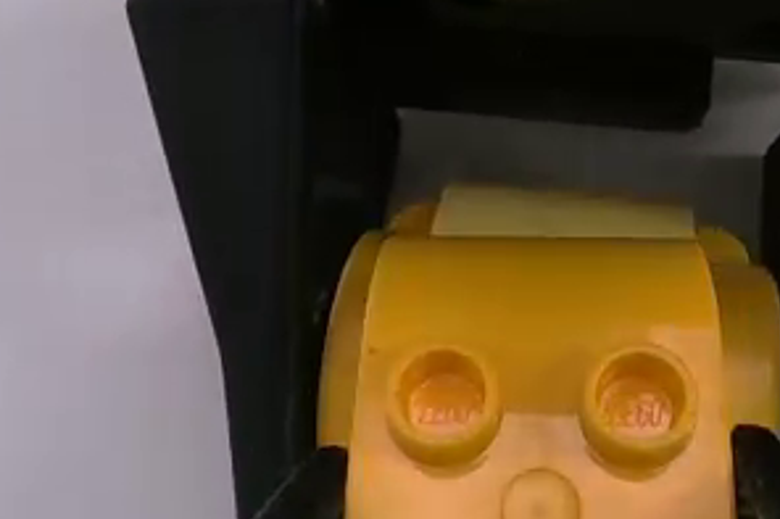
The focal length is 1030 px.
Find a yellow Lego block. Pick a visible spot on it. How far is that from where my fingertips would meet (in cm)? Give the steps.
Where the fingertips would meet: pixel (533, 496), depth ≈ 9.5 cm
Yellow Lego block: pixel (525, 401), depth ≈ 8.9 cm
Ahead = object depth - fingertip depth = 8.9 - 9.5 = -0.6 cm
Right of the fingertips ≈ -0.1 cm
Down from the fingertips ≈ -1.0 cm
Straight-line distance = √(ahead² + right² + down²) = √((-0.6)² + (-0.1)² + (-1.0)²) = 1.2 cm
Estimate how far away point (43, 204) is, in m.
0.174
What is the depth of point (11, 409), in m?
0.154
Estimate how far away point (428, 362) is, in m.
0.089
